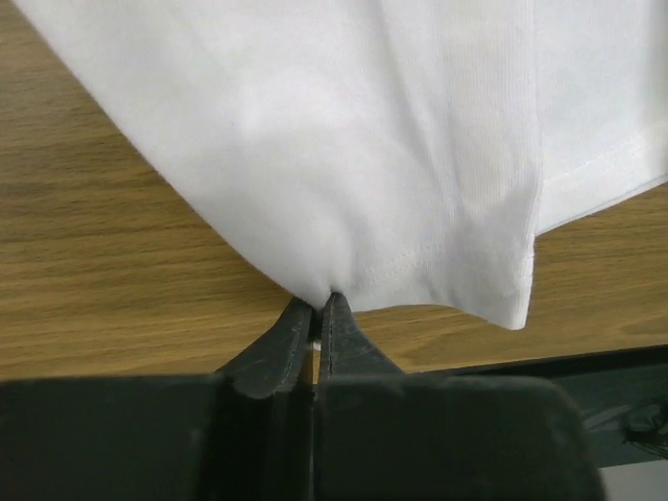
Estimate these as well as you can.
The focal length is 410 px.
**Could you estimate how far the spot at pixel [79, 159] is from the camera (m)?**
Roughly 0.105 m.

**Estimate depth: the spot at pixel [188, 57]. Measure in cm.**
Roughly 9.5 cm.

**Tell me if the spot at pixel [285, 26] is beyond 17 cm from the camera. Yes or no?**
No.

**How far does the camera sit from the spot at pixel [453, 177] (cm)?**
Roughly 12.4 cm.

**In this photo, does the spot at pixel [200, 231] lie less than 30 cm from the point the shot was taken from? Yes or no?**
Yes.

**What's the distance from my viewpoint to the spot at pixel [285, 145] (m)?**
Roughly 0.110 m.

